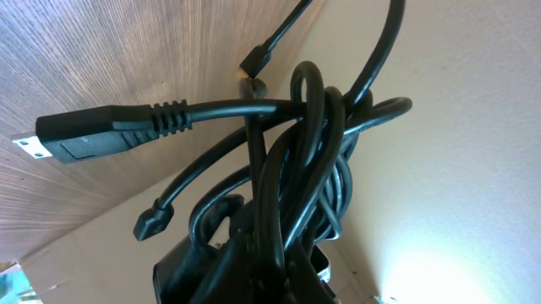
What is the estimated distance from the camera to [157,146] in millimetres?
582

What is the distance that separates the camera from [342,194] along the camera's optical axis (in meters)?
0.13

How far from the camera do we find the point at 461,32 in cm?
31.8

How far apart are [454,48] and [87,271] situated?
0.98 m

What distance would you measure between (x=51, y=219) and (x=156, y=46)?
52.1 centimetres

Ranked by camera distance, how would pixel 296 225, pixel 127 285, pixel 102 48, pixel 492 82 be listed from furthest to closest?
pixel 127 285, pixel 492 82, pixel 102 48, pixel 296 225

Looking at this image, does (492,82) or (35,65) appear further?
(492,82)

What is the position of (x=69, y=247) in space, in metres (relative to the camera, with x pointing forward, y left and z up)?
(0.770, 0.572, -0.270)

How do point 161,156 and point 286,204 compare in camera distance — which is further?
point 161,156

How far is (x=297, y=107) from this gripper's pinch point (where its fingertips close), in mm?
55

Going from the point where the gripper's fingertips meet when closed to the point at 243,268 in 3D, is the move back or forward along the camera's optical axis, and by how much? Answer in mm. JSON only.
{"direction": "back", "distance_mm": 26}

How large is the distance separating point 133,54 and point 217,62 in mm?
144

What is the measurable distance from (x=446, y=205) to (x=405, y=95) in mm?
209

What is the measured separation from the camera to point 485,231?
0.43 metres

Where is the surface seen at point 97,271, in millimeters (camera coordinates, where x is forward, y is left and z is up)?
(770, 493, -337)

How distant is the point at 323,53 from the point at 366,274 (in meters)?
0.74

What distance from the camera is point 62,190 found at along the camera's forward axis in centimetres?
49.2

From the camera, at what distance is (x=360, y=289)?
37.01 inches

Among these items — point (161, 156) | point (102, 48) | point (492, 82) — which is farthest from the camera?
point (161, 156)

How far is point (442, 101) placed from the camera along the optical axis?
381mm

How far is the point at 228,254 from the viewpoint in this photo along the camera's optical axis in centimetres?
7.8

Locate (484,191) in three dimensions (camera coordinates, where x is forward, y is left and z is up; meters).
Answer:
(0.397, -0.313, -0.056)

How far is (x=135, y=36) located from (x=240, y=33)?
0.503 feet

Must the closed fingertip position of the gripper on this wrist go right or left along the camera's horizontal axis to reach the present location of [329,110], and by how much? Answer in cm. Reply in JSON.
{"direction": "right", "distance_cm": 2.4}

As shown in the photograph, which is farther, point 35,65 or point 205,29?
point 205,29

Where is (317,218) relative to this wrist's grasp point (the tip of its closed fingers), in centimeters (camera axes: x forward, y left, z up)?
(3.1, -2.2, 0.4)

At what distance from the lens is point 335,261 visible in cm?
94.7
